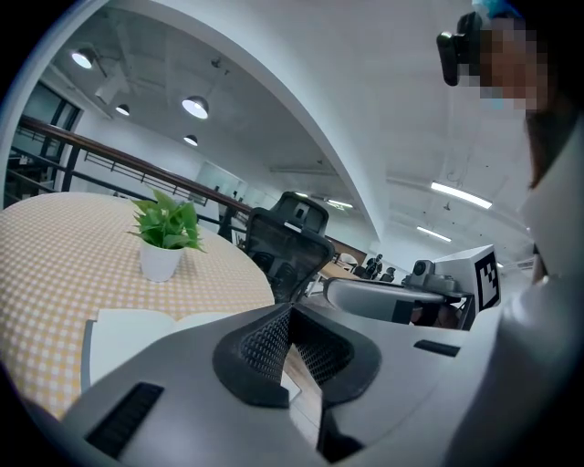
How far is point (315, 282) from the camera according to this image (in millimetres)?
2294

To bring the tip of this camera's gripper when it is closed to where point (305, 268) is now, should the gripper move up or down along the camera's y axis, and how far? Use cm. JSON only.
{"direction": "down", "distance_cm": 13.7}

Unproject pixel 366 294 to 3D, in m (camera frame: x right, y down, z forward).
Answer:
(0.061, 0.048, 0.098)

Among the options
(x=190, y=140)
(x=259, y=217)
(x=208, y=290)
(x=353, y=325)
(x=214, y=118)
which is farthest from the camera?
(x=190, y=140)

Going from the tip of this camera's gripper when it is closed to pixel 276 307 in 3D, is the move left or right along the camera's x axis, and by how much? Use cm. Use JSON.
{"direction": "left", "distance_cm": 1.9}

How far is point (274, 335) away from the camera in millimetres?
77

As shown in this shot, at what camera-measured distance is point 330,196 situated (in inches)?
219.38

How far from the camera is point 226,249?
65.0cm

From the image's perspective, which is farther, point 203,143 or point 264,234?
point 203,143

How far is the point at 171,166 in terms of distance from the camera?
3.859 m

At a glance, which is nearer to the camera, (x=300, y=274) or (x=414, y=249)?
(x=300, y=274)

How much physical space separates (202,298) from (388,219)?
242.92 inches

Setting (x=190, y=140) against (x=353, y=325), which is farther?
(x=190, y=140)

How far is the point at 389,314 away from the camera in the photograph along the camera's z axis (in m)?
0.086

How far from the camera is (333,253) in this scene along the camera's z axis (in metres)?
0.704

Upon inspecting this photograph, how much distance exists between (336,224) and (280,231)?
17.776 feet

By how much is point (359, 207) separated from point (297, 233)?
3019mm

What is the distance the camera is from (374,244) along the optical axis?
4.811 metres

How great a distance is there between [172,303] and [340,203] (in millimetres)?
5758

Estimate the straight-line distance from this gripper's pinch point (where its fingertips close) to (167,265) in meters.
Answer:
0.308

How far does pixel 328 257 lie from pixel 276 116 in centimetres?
347.0

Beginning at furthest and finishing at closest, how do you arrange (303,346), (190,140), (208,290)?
(190,140) → (208,290) → (303,346)

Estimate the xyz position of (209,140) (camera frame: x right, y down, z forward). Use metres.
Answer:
(-2.912, -3.441, 3.968)

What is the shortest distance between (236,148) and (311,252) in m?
5.711

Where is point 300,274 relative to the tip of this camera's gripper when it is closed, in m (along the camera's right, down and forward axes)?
(0.053, 0.175, 0.677)

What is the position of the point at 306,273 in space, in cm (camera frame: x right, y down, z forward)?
(9.1, 22.0, 77.3)

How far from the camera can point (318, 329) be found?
72mm
